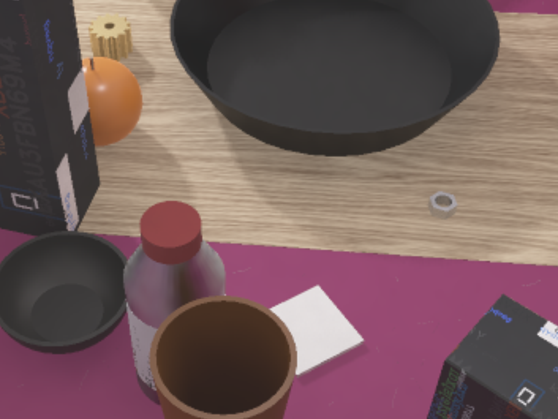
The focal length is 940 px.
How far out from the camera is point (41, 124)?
1.736ft

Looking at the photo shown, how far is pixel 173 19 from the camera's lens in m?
0.699

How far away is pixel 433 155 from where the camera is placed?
0.676 metres

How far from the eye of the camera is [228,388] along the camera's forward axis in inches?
19.35

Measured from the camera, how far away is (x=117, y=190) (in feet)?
2.107

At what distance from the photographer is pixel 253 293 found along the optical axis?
589mm
